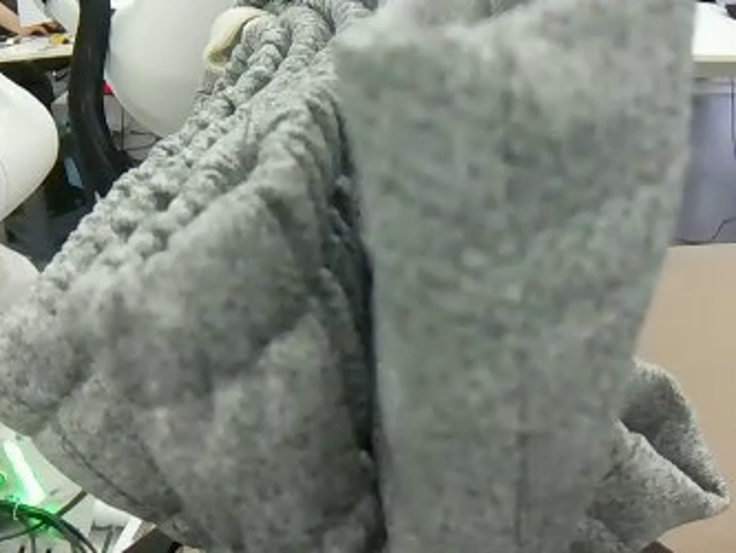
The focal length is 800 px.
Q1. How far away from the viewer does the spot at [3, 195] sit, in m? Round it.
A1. About 0.67 metres

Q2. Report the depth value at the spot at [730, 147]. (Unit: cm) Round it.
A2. About 340 centimetres

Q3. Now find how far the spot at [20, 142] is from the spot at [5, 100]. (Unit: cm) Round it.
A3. About 5 centimetres

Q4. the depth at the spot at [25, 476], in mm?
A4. About 740 millimetres

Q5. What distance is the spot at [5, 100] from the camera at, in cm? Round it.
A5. About 68 centimetres

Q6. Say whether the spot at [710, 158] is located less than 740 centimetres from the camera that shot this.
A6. Yes

